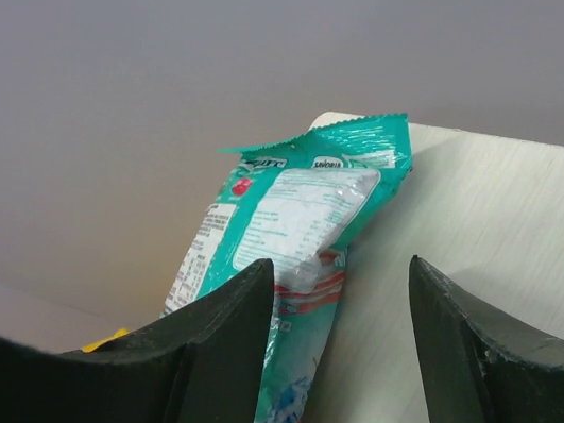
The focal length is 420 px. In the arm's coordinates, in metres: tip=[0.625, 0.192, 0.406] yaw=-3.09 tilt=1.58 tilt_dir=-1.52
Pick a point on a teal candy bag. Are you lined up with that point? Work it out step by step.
Teal candy bag: pixel (303, 210)
Where the gripper would land if it went straight down: (382, 296)
Error right in the picture ≈ -0.011 m
Error up in the picture ≈ 0.026 m
Picture right, in the arm's axes = (cos(yaw), sin(yaw)) = (cos(-3.09), sin(-3.09)) = (-0.999, -0.052)
Picture up, in the arm's axes = (-sin(yaw), cos(yaw)) = (0.052, -0.999)
Move = error right · picture right + error up · picture up = -0.011 · (-0.999, -0.052) + 0.026 · (0.052, -0.999) = (0.012, -0.025) m
New position = tip + move = (0.625, 0.192) + (0.012, -0.025) = (0.637, 0.167) m
Distance to move = √(0.012² + (-0.025)²) = 0.028 m
Lined up (within 0.02 m)? 0.028 ≥ 0.02, so no
